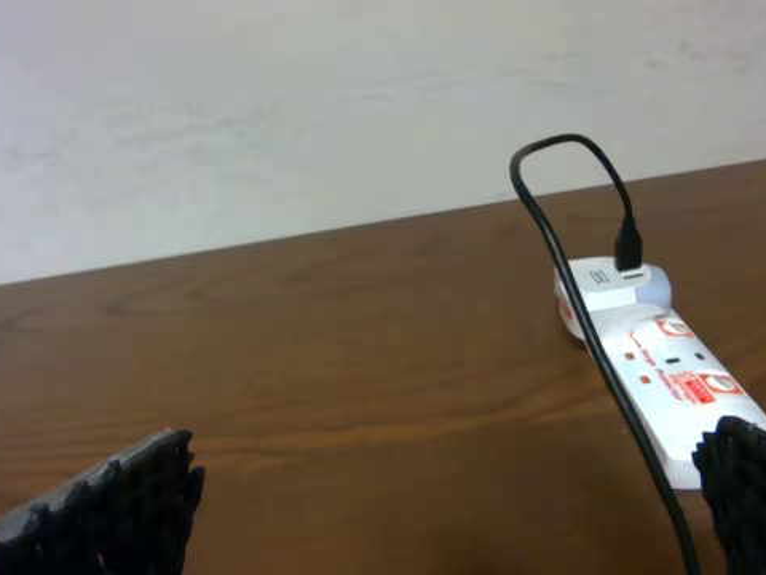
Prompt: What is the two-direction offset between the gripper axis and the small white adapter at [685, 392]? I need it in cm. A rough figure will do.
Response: right by 14 centimetres and down by 10 centimetres

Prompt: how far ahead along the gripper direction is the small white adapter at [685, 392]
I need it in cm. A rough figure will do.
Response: approximately 17 centimetres

